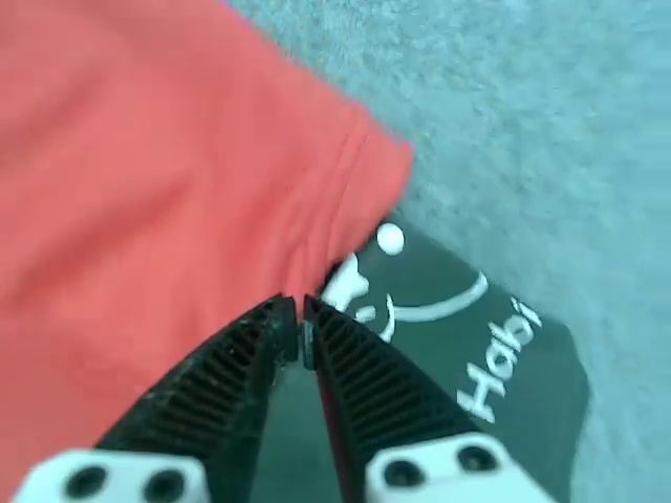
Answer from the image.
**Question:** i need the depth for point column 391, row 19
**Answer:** roughly 0.205 meters

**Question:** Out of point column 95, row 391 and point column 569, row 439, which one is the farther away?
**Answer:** point column 569, row 439

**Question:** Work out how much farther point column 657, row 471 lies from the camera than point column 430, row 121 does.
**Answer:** roughly 0.094 meters

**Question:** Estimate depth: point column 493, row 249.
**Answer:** roughly 0.238 meters

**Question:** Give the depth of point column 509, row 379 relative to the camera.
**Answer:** roughly 0.227 meters

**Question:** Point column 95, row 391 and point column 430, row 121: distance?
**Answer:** roughly 0.177 meters

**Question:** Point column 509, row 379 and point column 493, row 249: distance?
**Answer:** roughly 0.063 meters

